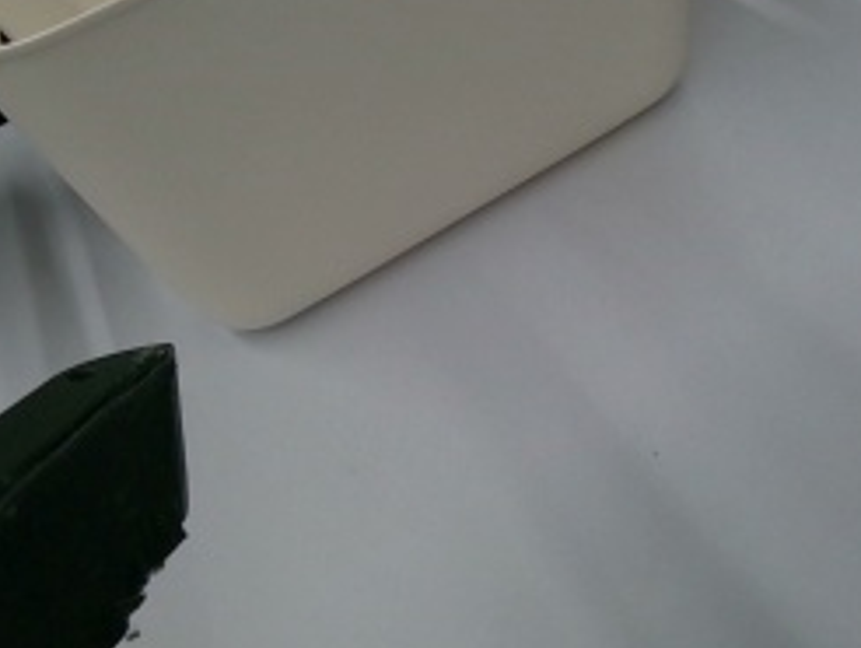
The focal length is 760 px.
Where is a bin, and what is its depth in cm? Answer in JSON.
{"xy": [292, 68], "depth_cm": 23.4}
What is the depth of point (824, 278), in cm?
26.9
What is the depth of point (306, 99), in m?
0.244
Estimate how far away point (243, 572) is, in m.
0.256
